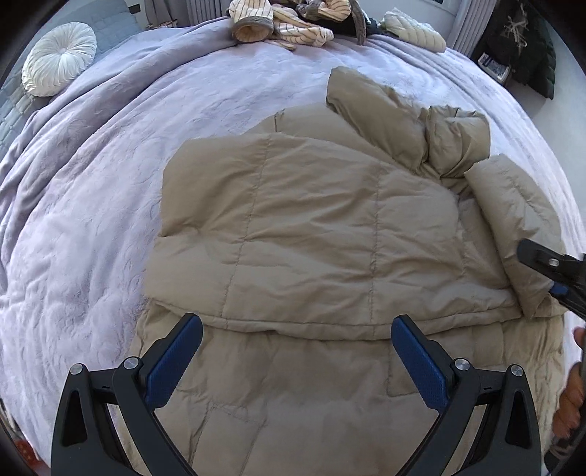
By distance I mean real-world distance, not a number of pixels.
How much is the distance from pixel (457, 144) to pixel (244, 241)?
Somewhere around 246 mm.
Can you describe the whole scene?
A puffy beige-brown jacket lies across a wrinkled, pale lilac bed cover. A round white cushion, a striped soft item, a cream ribbed cushion and a dark item with white markings are along the far side. Black gripper parts with rows of small holes reach in from the bottom, and more black parts show at the right edge.
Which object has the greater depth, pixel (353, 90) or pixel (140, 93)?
Pixel (140, 93), by depth.
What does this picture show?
A beige-brown padded jacket is spread out on a pale lilac cover, with black gripper parts in the foreground.
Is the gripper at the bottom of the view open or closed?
It is open.
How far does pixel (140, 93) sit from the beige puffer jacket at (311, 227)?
Approximately 470 mm.
